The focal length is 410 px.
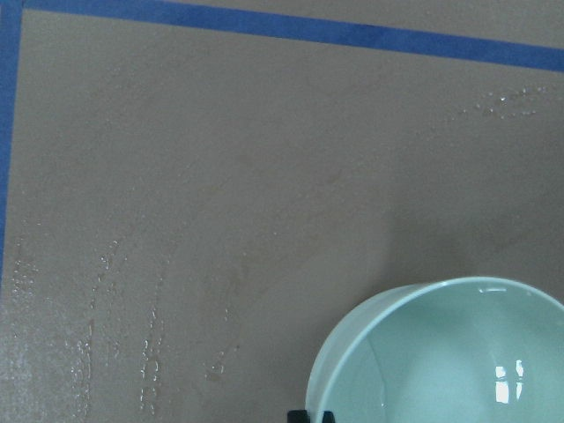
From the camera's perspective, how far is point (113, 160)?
0.186 m

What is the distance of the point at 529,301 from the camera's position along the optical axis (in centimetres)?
17.3

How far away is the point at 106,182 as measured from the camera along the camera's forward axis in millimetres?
186

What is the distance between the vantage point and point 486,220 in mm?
188

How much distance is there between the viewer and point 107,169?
7.32 inches

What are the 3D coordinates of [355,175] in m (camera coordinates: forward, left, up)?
(0.187, -0.034, 0.017)

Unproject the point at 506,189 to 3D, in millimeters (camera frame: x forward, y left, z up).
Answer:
(187, -103, 11)

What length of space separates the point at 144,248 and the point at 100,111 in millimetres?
65

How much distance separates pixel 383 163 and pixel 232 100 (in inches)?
2.93

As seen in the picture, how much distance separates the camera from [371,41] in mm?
183

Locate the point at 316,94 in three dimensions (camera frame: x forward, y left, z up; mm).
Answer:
(184, -16, 53)

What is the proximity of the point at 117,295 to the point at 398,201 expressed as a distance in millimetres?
137

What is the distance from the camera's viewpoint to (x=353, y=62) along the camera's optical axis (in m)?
0.184

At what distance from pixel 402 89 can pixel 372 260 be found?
0.258ft

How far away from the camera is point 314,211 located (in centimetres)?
18.7

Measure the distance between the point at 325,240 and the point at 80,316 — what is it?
11.9 centimetres

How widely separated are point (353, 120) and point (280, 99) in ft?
0.113

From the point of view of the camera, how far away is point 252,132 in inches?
7.29
